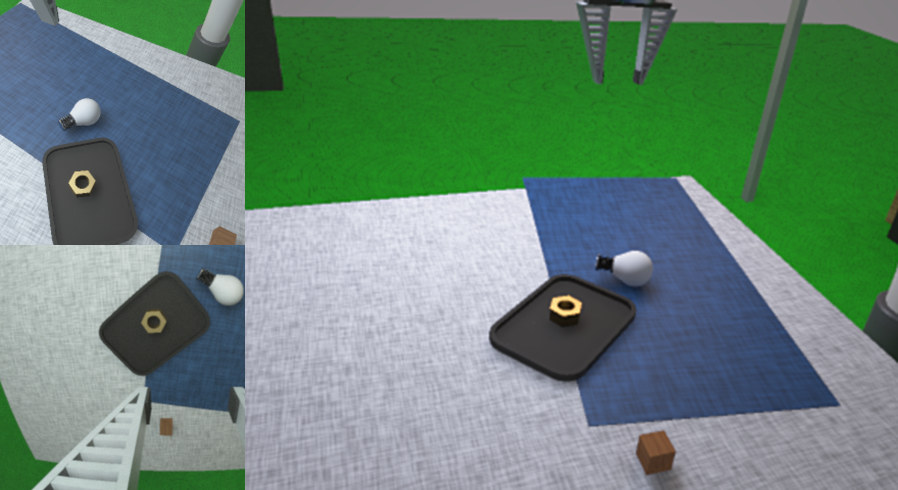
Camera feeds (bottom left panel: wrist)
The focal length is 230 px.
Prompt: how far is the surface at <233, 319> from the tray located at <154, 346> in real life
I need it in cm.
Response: About 16 cm

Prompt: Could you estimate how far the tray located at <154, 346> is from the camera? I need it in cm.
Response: About 44 cm

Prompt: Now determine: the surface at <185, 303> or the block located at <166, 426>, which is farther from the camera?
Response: The block located at <166, 426>

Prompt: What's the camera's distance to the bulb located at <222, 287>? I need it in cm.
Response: About 32 cm

